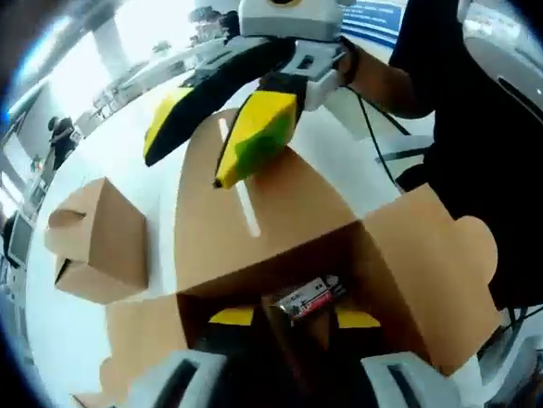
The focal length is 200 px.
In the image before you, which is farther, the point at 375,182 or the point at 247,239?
the point at 375,182

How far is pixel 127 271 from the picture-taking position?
141 mm

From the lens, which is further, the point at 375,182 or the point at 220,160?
the point at 375,182

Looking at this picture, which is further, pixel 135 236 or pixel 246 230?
pixel 135 236

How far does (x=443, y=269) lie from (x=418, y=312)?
0.075ft

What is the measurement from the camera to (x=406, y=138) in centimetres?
34.1

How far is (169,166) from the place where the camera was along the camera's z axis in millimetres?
259

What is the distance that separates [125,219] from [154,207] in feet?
0.178

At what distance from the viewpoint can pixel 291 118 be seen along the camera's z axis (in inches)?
3.45

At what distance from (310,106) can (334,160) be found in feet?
0.423

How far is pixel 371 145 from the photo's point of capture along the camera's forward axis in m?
0.328

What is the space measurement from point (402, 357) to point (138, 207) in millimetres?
301

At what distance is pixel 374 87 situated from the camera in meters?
0.195

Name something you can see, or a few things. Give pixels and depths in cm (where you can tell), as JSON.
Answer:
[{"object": "white table", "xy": [119, 155]}, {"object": "closed box", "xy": [96, 244]}, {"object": "open box", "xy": [285, 230], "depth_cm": 8.6}]

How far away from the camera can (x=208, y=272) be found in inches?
3.25

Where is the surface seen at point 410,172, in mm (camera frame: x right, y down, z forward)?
(287, -73, 331)

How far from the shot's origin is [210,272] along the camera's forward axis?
0.271 ft

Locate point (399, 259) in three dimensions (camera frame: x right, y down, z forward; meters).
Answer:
(0.055, 0.023, 0.069)
